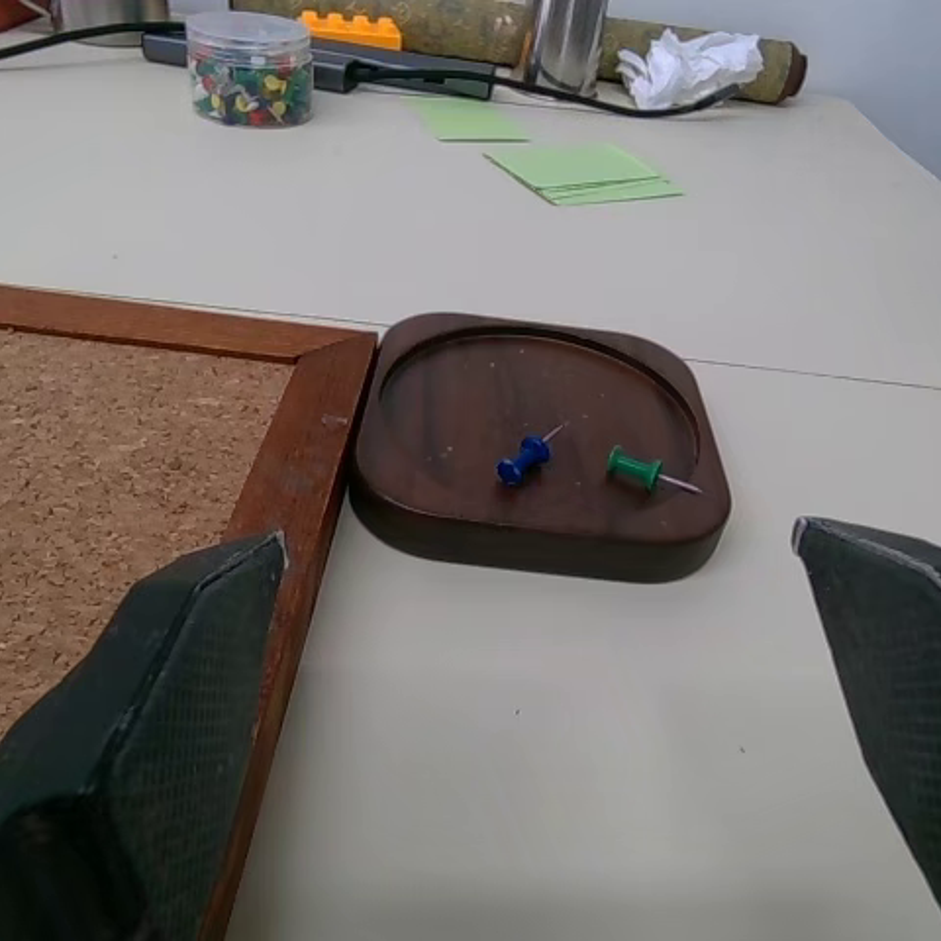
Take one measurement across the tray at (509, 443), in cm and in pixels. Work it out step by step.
True size ≈ 9.4 cm
Endpoints: (361, 426), (723, 469)
Size in the image = √((723 − 361)² + (469 − 426)²) = 365 px
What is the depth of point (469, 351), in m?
0.233
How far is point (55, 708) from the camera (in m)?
0.061
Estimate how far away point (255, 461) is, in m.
0.177
